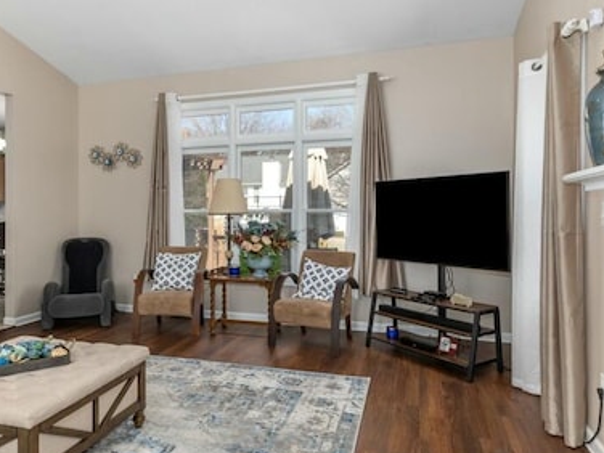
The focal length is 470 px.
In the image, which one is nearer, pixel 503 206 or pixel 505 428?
pixel 505 428

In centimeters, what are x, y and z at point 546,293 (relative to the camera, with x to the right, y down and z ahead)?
(139, 38, 293)

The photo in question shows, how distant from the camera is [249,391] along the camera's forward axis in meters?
3.22

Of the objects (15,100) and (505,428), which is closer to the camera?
(505,428)

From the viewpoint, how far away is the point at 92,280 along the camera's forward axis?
5194 millimetres

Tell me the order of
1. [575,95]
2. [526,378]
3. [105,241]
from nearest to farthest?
[575,95], [526,378], [105,241]

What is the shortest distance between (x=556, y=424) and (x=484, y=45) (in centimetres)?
330

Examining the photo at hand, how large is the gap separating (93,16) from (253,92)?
1773 millimetres

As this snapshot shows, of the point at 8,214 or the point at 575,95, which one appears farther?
the point at 8,214

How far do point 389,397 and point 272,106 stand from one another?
327 cm

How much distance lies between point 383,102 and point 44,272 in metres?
4.16

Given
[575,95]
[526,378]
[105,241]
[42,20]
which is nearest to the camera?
[575,95]

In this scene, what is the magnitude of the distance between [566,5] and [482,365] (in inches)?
102

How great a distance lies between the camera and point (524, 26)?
13.2ft

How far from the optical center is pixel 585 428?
2736 millimetres

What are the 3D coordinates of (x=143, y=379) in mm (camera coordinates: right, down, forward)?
(-902, 860, 2607)

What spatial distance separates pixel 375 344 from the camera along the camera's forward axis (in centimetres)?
445

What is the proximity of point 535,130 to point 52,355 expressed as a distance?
3338 mm

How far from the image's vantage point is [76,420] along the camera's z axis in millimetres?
2088

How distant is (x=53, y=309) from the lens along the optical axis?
465 centimetres

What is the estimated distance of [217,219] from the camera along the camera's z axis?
5.45m

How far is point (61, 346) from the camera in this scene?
7.78 ft

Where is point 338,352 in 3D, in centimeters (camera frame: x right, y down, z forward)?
(28, 107, 415)
